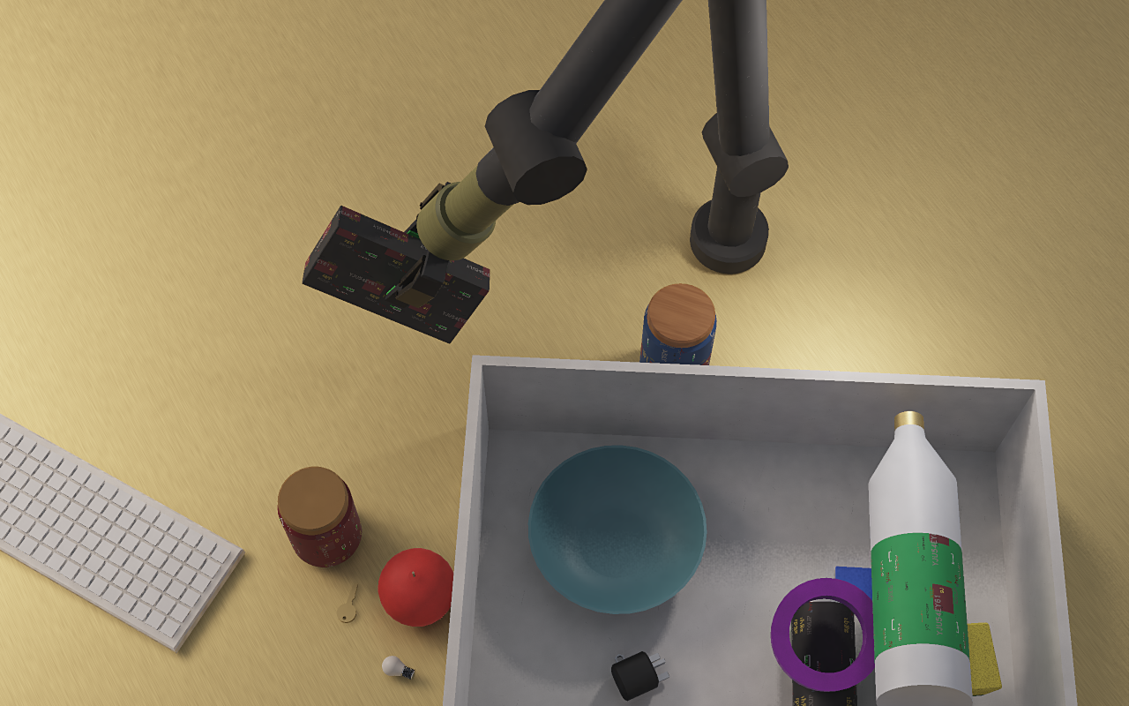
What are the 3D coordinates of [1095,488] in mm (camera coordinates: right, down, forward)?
(598, 153, 1744)

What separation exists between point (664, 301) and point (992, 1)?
72.1cm

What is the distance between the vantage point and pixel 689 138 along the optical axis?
195.6cm

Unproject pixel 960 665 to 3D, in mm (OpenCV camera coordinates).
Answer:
(365, 289, 1428)

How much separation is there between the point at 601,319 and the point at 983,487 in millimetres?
478

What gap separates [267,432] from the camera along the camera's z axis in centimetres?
177.4

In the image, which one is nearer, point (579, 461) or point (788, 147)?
point (579, 461)

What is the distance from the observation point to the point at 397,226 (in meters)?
1.898

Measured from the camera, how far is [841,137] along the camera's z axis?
1957 mm

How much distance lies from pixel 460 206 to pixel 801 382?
412 millimetres

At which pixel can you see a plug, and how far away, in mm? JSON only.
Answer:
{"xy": [638, 674], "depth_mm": 1608}

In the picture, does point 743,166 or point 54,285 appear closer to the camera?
point 743,166

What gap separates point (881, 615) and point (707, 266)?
0.544m

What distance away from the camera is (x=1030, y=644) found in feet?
5.208

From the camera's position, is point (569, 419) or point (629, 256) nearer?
point (569, 419)

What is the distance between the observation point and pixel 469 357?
5.963ft

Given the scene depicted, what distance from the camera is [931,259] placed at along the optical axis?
6.159 ft

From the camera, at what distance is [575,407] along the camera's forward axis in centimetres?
170.7

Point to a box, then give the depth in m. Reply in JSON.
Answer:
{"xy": [378, 265], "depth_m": 1.645}
